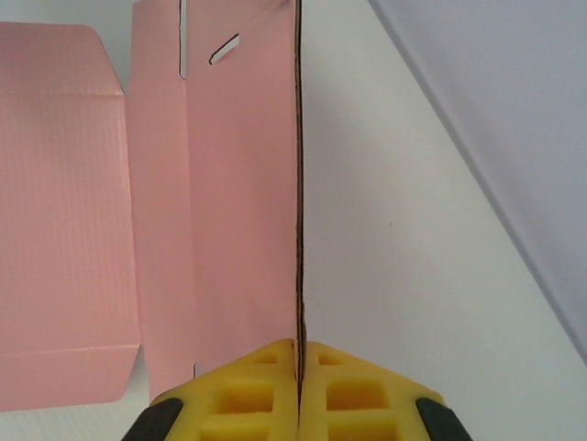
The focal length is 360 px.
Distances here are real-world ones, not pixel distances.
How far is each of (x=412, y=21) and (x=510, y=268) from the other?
0.355m

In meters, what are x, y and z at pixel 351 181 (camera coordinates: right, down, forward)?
(0.059, -0.040, 0.375)

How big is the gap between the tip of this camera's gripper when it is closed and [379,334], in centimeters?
26.3

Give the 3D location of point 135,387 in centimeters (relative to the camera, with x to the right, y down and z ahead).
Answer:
(-10.8, 11.3, 24.0)

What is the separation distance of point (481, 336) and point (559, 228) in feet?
0.636

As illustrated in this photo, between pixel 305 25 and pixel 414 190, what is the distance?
9.07 inches

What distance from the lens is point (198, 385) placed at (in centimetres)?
6.9

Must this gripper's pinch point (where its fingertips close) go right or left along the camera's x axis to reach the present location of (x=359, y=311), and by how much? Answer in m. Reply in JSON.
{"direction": "right", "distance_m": 0.058}

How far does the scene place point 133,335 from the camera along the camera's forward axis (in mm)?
245

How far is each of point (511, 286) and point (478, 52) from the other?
0.959 ft

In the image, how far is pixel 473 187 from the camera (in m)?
0.462

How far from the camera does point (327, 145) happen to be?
0.376m

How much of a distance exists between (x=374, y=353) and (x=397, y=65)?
36.1 cm

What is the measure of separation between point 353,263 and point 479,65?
31.3 cm

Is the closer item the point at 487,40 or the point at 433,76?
the point at 487,40

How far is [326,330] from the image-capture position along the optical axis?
1.021 feet

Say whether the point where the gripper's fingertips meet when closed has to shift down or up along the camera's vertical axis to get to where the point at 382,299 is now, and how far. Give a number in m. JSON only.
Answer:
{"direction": "down", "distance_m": 0.042}

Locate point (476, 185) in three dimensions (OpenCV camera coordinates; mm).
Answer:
(237, -46, 466)

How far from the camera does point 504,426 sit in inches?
14.38

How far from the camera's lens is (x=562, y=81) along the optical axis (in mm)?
391

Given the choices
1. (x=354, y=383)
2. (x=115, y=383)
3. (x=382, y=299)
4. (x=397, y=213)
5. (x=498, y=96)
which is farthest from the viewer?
(x=498, y=96)

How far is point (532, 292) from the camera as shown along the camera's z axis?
1.475 feet

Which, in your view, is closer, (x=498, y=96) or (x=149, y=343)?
(x=149, y=343)

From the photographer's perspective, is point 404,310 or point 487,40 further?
point 487,40

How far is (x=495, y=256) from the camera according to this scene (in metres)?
0.440

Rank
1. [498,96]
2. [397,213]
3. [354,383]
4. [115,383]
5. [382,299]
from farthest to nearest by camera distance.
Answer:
[498,96] → [397,213] → [382,299] → [115,383] → [354,383]

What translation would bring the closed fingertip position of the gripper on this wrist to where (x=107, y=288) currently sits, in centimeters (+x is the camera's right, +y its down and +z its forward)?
(-12.8, 1.1, 14.7)
